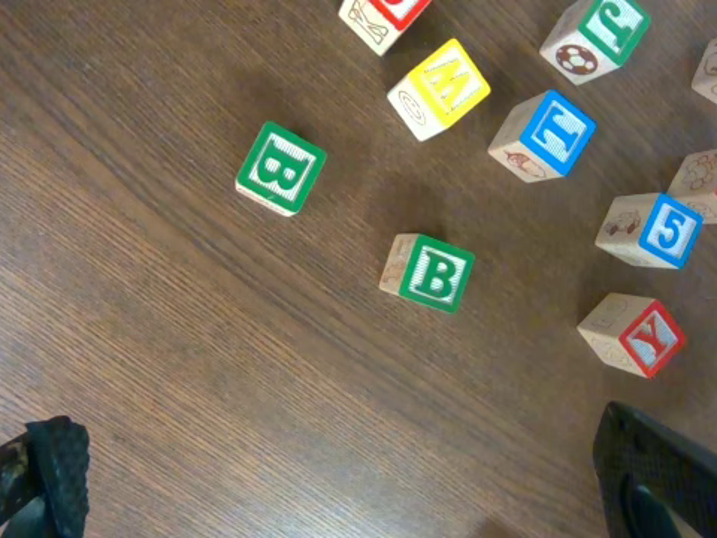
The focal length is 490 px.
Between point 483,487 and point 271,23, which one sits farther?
point 483,487

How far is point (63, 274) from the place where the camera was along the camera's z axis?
21.2 centimetres

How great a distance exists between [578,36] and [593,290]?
132mm

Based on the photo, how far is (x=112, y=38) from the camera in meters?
0.213

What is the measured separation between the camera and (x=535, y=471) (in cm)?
27.6

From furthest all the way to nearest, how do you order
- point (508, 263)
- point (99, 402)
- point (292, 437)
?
point (508, 263), point (292, 437), point (99, 402)

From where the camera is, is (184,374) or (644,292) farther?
(644,292)

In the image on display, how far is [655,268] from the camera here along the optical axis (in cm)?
28.8

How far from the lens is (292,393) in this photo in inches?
9.49

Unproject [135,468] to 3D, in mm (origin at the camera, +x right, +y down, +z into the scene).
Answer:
(-107, 96, 225)

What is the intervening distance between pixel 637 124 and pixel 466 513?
0.235m

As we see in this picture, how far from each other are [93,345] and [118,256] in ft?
0.143

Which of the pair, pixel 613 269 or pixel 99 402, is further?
pixel 613 269

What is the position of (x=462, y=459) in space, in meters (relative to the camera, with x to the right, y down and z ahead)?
(0.056, 0.103, 0.265)

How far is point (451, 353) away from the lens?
26.0 centimetres

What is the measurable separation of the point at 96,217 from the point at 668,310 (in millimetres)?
313

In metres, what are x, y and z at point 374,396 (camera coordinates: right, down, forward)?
(0.008, 0.066, 0.251)

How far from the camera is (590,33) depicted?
0.773 ft

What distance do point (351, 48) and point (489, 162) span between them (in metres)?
0.091

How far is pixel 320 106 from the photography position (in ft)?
0.778

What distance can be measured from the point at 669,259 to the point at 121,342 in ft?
0.891

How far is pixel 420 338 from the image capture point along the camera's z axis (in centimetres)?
25.6

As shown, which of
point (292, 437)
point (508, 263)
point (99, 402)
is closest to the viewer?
point (99, 402)
